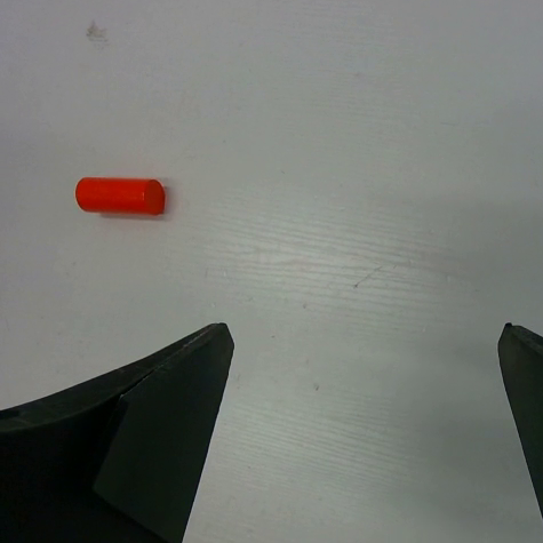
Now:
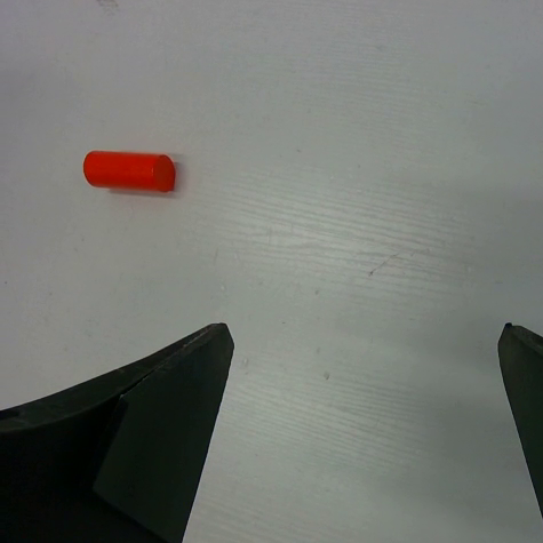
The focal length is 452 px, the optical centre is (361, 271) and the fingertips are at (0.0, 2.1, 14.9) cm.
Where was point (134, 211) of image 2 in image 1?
[124, 234]
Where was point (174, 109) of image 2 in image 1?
[162, 136]
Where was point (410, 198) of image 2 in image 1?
[391, 214]
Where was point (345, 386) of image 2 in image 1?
[335, 396]
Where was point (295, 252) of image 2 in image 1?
[282, 268]
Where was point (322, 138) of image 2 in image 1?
[306, 160]
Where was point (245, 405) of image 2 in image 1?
[237, 418]
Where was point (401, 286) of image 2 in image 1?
[385, 297]
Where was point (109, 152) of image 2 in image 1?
[100, 178]
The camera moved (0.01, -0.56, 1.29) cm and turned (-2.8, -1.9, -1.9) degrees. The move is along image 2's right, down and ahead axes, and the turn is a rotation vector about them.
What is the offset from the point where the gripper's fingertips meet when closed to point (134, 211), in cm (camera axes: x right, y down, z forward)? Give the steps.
Same point in image 1: (124, 234)
Lens distortion: small
Without the rotation = (124, 234) rotated by (2.8, 1.9, 1.9) degrees = (143, 205)
Parallax in x = 143 - 134 = 9 px, too small to triangulate
Depth ≈ 29.9 cm
Right of the camera ≈ -15.2 cm
Down from the camera ≈ -4.0 cm
Offset = (right, down, depth) - fingertips = (-15.2, -4.0, 29.9) - (0.0, 2.1, 14.9) = (-15.2, -6.1, 15.0) cm
Between the fingers? no
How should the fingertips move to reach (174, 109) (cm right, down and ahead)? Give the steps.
Same point in image 1: (162, 136)
Lens distortion: small
Without the rotation = (162, 136) rotated by (2.8, 1.9, 1.9) degrees = (182, 107)
Parallax in x = 182 - 174 = 8 px, too small to triangulate
Depth ≈ 29.8 cm
Right of the camera ≈ -12.5 cm
Down from the camera ≈ -10.8 cm
Offset = (right, down, depth) - fingertips = (-12.5, -10.8, 29.8) - (0.0, 2.1, 14.9) = (-12.5, -12.9, 14.9) cm
Between the fingers? no
